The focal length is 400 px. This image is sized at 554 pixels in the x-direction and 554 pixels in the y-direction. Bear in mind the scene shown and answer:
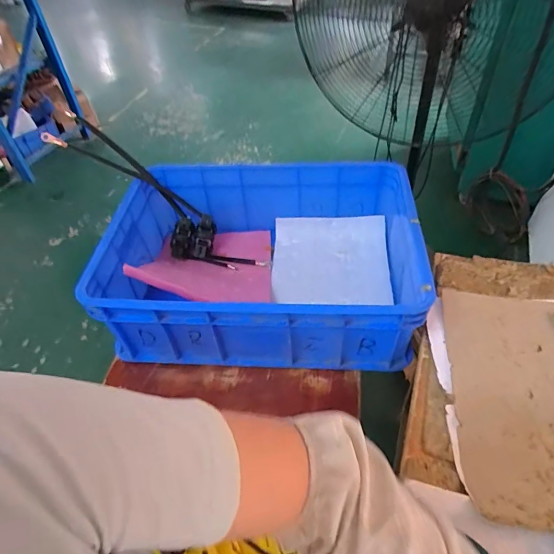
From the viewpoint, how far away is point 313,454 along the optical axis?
0.883ft

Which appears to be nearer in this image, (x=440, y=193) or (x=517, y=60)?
(x=517, y=60)

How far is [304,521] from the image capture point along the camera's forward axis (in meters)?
0.261

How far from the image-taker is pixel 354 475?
260 millimetres

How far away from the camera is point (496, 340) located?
2.347 feet

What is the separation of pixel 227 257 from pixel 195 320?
1.047ft

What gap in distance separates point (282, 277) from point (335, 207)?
0.734ft

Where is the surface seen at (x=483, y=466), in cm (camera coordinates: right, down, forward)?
(29.0, 26.6, 56.7)

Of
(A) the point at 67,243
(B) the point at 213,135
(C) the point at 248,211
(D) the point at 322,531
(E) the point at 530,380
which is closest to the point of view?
(D) the point at 322,531

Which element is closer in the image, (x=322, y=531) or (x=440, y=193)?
(x=322, y=531)

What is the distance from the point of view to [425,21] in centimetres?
106.9

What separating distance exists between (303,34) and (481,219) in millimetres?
1356

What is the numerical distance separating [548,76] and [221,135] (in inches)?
74.58

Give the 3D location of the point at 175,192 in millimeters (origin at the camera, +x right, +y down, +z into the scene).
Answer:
(-247, -206, 987)

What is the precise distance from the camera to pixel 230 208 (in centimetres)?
102.8

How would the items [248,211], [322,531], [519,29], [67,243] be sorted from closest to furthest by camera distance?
[322,531]
[248,211]
[519,29]
[67,243]

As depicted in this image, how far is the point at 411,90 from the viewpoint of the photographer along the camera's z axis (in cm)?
128.7

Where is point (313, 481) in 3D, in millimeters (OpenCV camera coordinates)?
(24, 131, 260)

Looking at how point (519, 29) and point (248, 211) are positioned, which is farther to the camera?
point (519, 29)

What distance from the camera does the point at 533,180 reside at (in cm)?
180.2

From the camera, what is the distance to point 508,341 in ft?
2.336

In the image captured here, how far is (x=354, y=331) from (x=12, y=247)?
7.034ft

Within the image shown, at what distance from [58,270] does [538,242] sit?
96.31 inches
